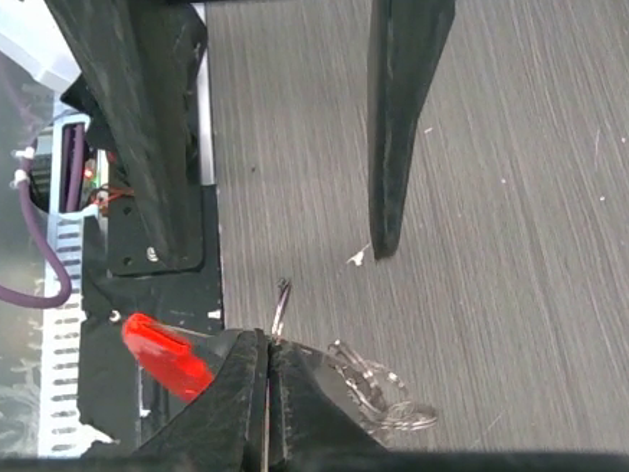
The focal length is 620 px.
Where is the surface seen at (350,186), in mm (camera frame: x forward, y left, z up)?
(477, -27, 37)

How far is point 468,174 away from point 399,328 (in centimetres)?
13.4

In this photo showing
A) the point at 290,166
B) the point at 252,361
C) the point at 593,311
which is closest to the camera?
the point at 252,361

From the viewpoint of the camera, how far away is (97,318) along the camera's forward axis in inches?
16.92

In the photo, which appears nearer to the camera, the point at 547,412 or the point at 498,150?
the point at 547,412

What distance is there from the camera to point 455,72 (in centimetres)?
52.0

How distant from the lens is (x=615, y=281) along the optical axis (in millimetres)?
449

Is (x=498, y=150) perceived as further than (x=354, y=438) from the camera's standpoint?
Yes

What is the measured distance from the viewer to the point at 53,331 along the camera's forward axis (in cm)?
42.6

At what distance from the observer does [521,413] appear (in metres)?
0.411

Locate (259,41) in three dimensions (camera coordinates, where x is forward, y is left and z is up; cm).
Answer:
(53.2, 4.7, 16.3)

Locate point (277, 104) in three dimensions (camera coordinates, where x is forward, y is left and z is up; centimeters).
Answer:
(50.7, 3.1, 10.5)

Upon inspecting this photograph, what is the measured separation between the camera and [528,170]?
48.4cm

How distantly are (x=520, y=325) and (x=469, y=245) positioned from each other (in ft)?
0.220

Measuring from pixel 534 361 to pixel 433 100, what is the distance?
0.218 m

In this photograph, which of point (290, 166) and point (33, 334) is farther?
point (290, 166)

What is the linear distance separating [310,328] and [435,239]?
0.114m

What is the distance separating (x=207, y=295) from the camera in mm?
440

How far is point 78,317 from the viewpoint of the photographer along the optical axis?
1.415ft

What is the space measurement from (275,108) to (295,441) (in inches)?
17.43

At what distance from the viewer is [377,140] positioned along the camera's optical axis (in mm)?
145

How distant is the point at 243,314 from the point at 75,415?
0.435 ft

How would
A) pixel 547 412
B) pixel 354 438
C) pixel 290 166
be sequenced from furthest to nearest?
pixel 290 166, pixel 547 412, pixel 354 438
